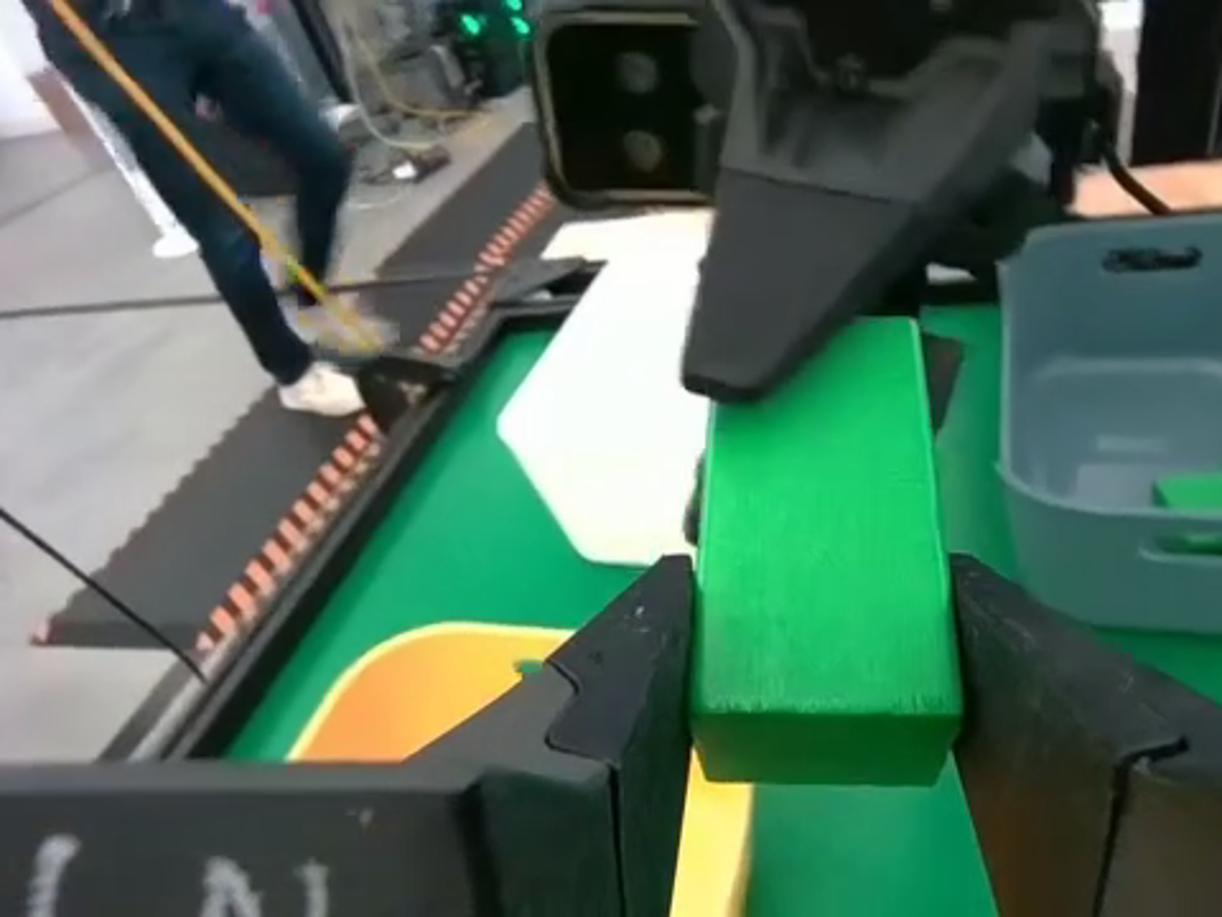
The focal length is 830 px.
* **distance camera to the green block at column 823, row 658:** 9.0 cm
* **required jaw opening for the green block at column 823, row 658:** 2.8 cm
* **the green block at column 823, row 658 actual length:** 5.6 cm
